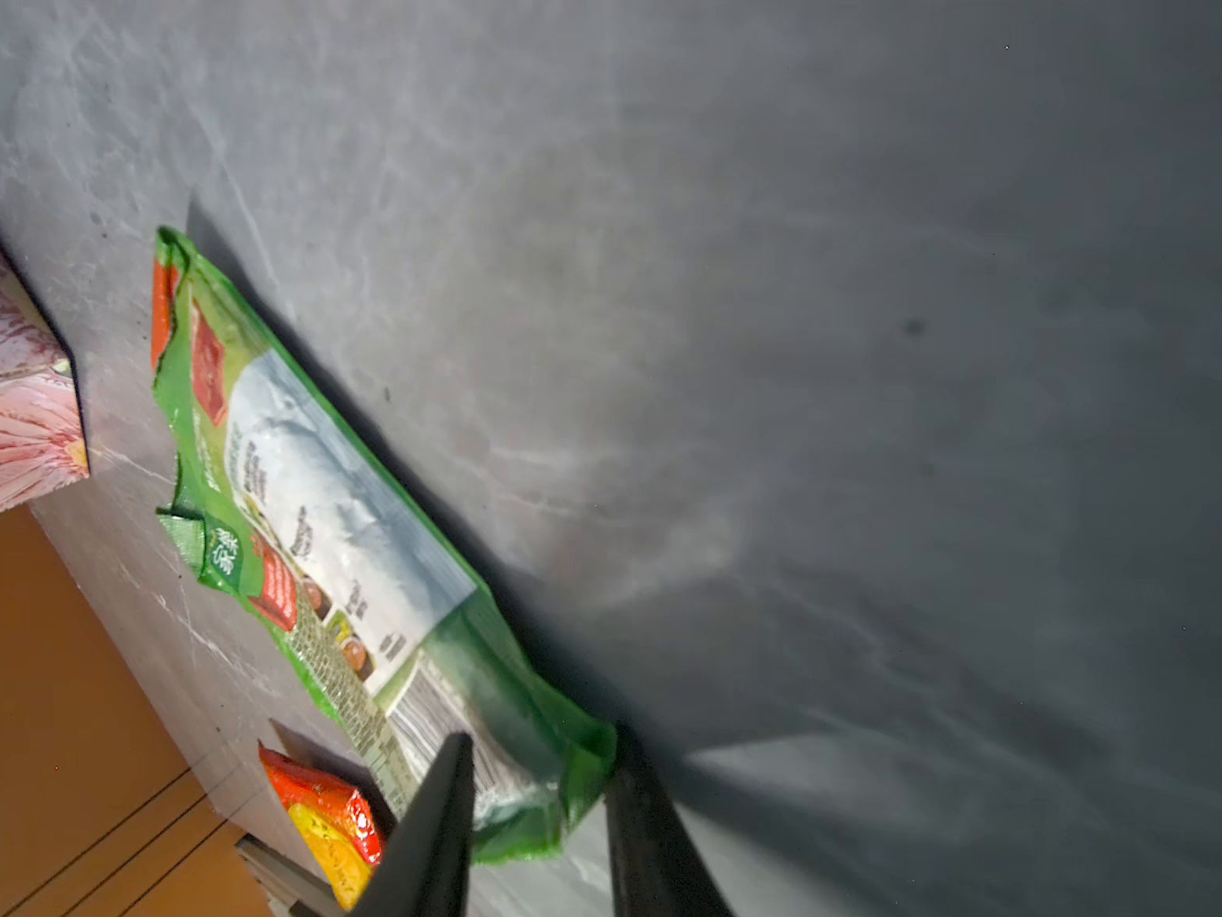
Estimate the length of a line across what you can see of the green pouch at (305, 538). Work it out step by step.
Real size ≈ 13.9 cm
Edges: (154, 362), (562, 838)
Apparent size = √((562 - 154)² + (838 - 362)²) = 627 px
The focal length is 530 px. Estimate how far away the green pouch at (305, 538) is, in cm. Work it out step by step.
Depth = focal length × real size / apparent size = 530 × 13.9 / 627 = 11.7 cm
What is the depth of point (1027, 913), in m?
0.062
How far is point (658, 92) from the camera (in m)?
0.052
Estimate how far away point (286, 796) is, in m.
0.232
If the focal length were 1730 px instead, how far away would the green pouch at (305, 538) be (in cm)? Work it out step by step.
Depth = focal length × real size / apparent size = 1730 × 13.9 / 627 = 38.4 cm
